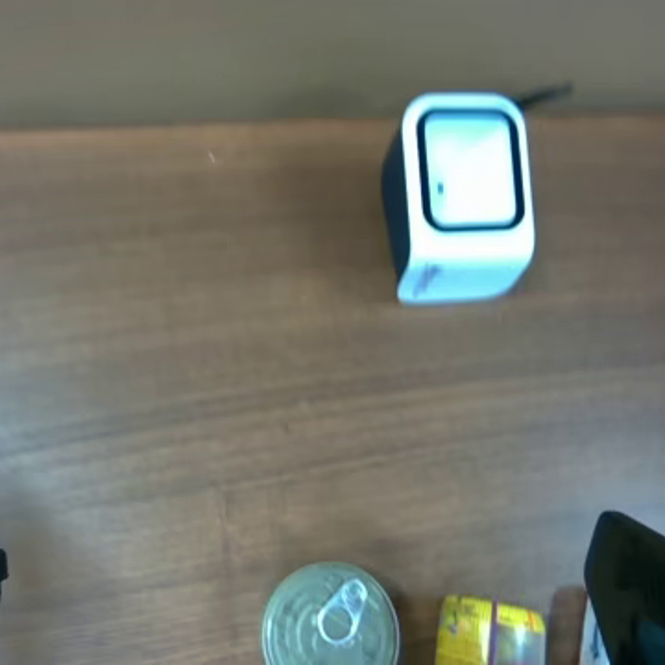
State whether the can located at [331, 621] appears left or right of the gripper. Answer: Right.
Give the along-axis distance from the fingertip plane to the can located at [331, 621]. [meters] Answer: ~0.154 m.
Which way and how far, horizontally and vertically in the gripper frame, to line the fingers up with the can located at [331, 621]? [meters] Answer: Right 0.024 m and down 0.213 m.
